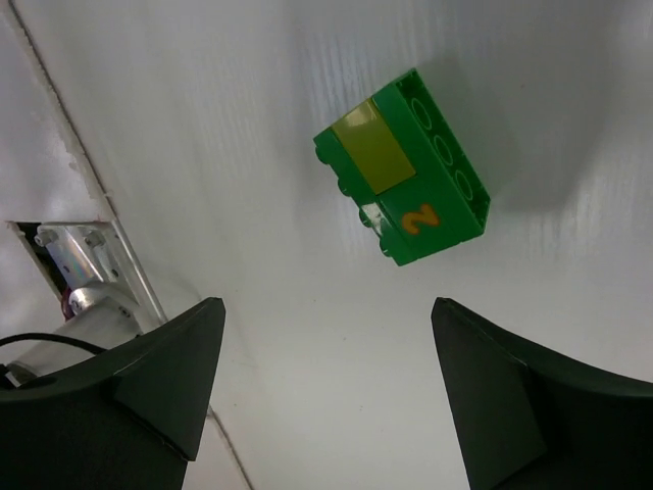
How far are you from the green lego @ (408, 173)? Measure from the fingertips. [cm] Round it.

6

